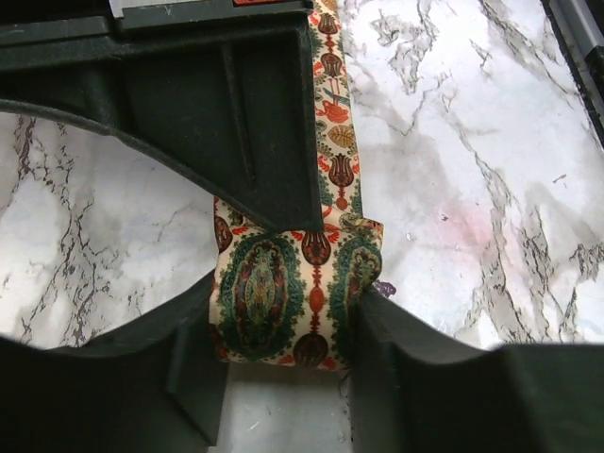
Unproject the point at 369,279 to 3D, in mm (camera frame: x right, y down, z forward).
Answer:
(21, 16, 121)

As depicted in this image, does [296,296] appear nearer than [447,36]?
Yes

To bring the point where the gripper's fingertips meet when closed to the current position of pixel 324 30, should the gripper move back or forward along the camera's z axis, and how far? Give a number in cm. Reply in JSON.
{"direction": "forward", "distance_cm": 2.8}

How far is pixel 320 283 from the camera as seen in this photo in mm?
113

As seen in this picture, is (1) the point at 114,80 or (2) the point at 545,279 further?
(2) the point at 545,279

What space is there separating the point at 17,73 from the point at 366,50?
0.188 m

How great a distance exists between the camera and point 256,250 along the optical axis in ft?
0.393

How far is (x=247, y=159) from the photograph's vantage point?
0.118 meters

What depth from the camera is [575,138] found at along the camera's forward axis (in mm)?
215

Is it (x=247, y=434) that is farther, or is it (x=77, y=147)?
(x=77, y=147)

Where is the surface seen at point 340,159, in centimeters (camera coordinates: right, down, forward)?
(1.5, -3.0, 15.6)

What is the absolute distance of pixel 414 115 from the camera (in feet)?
0.680

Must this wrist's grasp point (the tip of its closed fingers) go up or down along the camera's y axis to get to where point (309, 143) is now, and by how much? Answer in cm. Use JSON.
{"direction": "up", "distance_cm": 4.6}

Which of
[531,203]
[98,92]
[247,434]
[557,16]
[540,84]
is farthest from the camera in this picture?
[557,16]

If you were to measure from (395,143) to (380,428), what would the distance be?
0.153 meters

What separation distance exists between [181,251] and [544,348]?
14.4 cm

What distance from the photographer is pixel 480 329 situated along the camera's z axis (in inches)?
6.19

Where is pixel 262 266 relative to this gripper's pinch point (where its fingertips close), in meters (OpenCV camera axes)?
(-0.007, -0.008, -0.034)

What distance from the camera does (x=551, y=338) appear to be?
0.159 metres

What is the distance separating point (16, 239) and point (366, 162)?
0.160 m

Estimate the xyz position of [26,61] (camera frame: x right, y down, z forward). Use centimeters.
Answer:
(-6.9, -4.2, 9.1)

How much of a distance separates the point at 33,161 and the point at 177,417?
149mm

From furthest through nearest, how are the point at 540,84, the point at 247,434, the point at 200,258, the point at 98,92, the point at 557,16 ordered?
the point at 557,16
the point at 540,84
the point at 200,258
the point at 247,434
the point at 98,92

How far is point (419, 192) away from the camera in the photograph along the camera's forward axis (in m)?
0.184

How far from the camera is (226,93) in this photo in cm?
11.0

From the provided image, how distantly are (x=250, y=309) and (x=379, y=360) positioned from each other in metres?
0.047

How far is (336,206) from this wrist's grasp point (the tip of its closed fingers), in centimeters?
3.4
